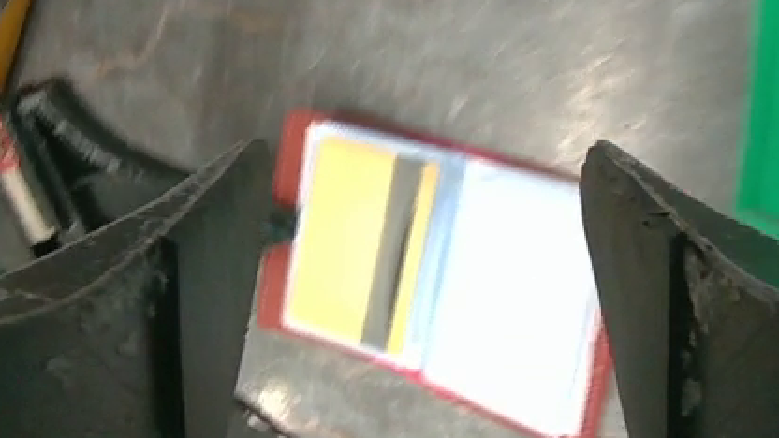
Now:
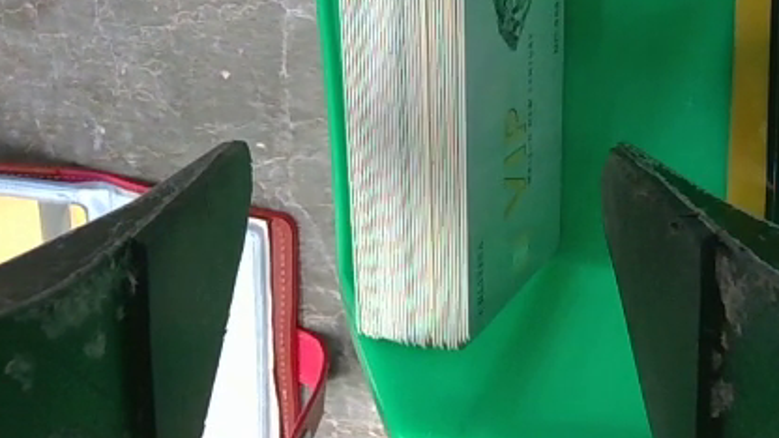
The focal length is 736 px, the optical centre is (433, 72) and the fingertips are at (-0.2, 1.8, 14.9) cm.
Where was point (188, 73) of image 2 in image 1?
[563, 56]
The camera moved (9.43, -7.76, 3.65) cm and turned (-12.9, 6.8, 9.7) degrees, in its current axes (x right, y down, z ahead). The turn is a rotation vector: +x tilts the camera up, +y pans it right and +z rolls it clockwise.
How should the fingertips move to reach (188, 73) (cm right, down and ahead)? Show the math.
Match in image 1: (563, 56)
Lens distortion: small
With the camera's turn undone = (563, 56) rotated by (12.9, -6.8, -9.7) degrees = (458, -127)
Parallax in x = 458 - 188 = 270 px
Pixels from centre = 458 - 433 = 25 px
Depth = (focal length * move right - pixels from centre * move ahead) / parallax = (736 * 9.43 - 25 * 3.65) / 270 = (6940.48 - 91.25) / 270 = 6849.23 / 270 = 25.4 cm
Right of the camera = (x - centre x) * depth / focal length = (188 - 433) * 25.4 / 736 = -8.5 cm
Down from the camera = (y - centre y) * depth / focal length = (73 - 72) * 25.4 / 736 = 0.0 cm
From the fingertips = (right, down, depth) - fingertips = (-8.5, 0.0, 25.4) - (-0.2, 1.8, 14.9) = (-8.3, -1.8, 10.5) cm
Is that point where the fingertips would close? no
